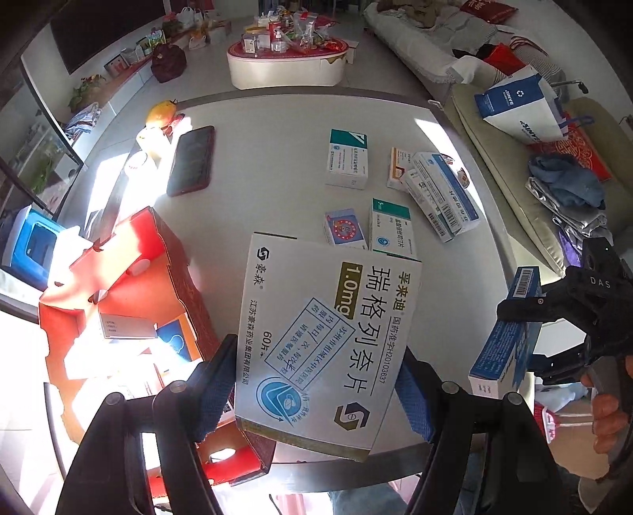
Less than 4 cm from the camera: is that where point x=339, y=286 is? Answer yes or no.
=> no
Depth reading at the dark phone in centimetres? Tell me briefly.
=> Roughly 29.4 cm.
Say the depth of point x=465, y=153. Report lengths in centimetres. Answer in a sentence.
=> Its depth is about 34.5 cm.
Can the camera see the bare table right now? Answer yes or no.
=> no
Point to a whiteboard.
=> I can't answer that: there isn't a whiteboard in the photo.
